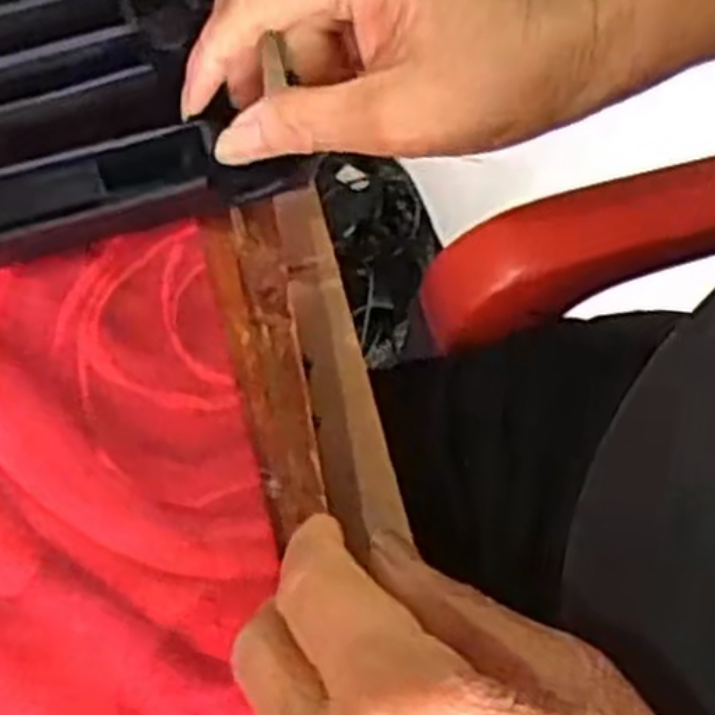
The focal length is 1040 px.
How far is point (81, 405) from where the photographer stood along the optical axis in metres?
0.34

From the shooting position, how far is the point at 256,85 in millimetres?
365

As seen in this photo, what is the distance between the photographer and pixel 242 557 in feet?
1.04

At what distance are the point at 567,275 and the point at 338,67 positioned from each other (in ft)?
0.39

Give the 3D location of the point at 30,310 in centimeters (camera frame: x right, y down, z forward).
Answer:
(-11.4, -1.6, 35.8)

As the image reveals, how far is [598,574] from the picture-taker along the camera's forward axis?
291 millimetres

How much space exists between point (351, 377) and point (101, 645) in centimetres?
13.2

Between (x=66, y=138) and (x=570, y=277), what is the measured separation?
196mm

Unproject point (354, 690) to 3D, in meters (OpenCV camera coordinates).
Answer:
(-0.001, 0.067, 0.203)

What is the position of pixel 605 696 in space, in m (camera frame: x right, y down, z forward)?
(0.053, 0.072, 0.217)

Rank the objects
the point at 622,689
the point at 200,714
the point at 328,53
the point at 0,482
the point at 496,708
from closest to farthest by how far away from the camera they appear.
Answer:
the point at 496,708 < the point at 622,689 < the point at 200,714 < the point at 0,482 < the point at 328,53

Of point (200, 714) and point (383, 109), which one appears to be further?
point (383, 109)

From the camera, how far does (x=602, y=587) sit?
0.29 meters

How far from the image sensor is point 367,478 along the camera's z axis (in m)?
0.35

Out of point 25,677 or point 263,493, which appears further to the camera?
point 263,493

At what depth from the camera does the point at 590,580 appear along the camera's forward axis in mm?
291

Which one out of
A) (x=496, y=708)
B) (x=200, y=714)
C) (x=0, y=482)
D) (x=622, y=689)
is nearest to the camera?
(x=496, y=708)

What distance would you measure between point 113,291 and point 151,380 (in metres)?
0.04

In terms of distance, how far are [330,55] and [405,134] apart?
52mm

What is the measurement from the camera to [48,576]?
12.29 inches

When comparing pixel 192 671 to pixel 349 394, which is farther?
pixel 349 394

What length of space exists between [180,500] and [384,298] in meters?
0.44

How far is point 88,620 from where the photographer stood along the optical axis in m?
0.30
